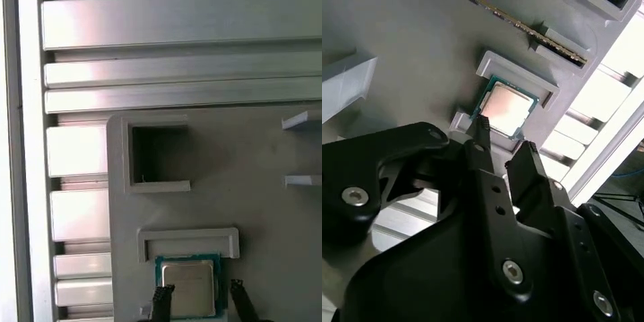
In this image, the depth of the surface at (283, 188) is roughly 214 mm.
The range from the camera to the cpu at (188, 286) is 200 mm.
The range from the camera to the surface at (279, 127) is 215 mm.
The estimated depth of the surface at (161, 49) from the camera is 227 mm.
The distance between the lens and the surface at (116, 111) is 226 mm.
